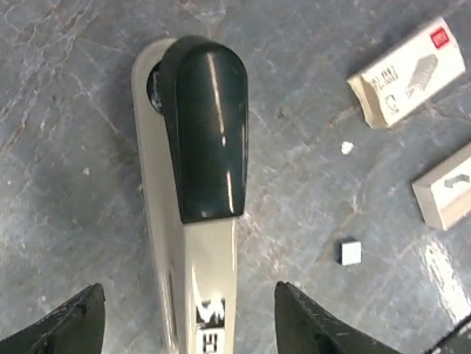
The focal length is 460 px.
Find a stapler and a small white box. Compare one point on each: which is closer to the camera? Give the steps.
Stapler: pixel (189, 77), depth ≈ 15.2 cm
Small white box: pixel (417, 68), depth ≈ 22.7 cm
Compare the depths: 15.2 < 22.7
Closer: stapler
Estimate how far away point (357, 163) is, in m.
0.250
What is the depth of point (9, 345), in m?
0.096
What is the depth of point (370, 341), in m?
0.098
